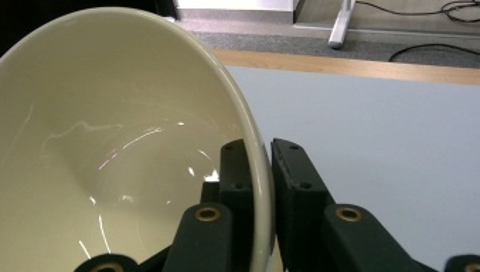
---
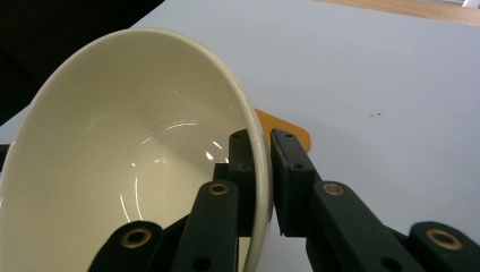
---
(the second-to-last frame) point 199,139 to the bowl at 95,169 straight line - 67mm.
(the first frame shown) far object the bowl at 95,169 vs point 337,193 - Point 337,193.
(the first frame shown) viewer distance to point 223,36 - 1873mm.
